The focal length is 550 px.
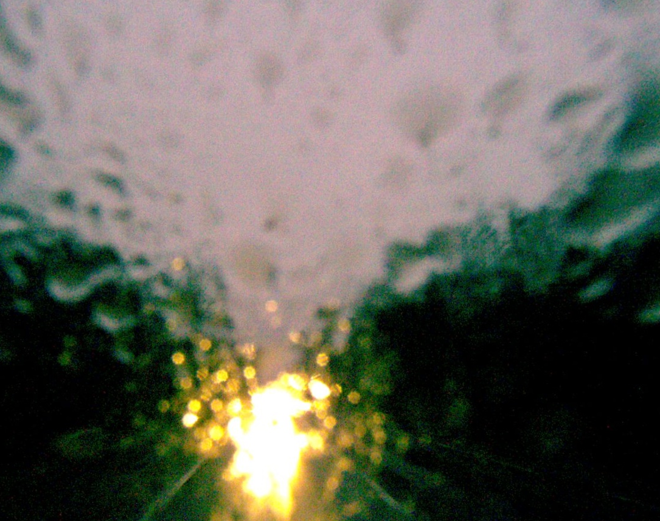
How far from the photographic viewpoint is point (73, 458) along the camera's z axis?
15.7m

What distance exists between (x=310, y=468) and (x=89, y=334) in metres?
23.1

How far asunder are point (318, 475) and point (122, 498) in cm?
389

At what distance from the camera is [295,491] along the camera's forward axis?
29.0 feet

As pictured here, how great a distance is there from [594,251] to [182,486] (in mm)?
38368

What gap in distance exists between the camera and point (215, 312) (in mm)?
59808

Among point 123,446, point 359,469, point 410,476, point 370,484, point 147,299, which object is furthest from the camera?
point 147,299

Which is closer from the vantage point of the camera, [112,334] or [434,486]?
[434,486]

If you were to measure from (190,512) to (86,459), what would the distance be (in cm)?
965

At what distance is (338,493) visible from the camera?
851cm

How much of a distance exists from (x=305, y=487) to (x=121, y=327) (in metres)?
23.7

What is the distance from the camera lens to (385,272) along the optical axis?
65.0 meters

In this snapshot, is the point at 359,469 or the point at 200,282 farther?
the point at 200,282

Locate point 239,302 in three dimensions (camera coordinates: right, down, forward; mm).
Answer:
(-9465, 4195, 58824)

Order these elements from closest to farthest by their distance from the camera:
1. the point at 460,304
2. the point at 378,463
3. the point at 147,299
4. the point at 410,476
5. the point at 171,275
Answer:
the point at 410,476
the point at 378,463
the point at 460,304
the point at 147,299
the point at 171,275

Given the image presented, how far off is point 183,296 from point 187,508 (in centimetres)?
4833

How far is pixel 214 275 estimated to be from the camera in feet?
192

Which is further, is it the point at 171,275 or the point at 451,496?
the point at 171,275

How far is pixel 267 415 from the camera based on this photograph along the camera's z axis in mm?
30813

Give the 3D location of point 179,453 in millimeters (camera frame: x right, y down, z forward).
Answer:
(-4712, 5939, 16425)

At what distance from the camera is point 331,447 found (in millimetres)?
16032

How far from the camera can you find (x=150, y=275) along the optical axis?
54.9 metres

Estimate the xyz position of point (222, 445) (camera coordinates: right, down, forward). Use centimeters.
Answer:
(-338, 580, 1685)
